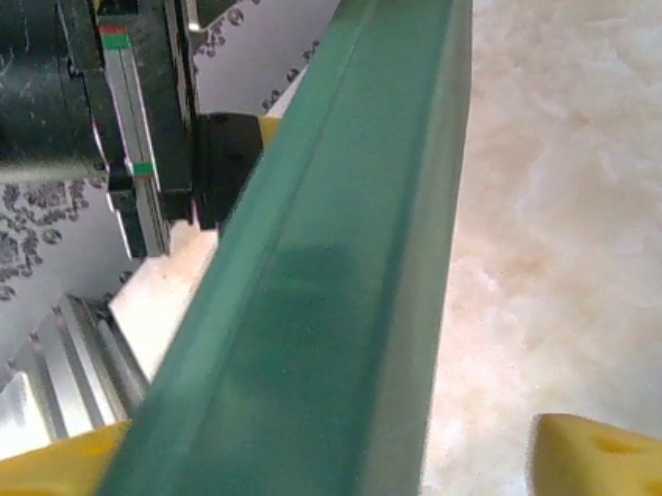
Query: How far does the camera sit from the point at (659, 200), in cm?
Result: about 26 centimetres
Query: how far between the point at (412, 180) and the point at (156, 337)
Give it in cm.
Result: about 37 centimetres
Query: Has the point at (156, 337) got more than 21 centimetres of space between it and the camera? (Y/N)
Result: Y
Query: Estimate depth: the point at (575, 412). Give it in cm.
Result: about 24 centimetres
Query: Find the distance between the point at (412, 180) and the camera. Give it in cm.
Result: about 9 centimetres
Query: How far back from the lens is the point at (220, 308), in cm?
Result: about 8 centimetres
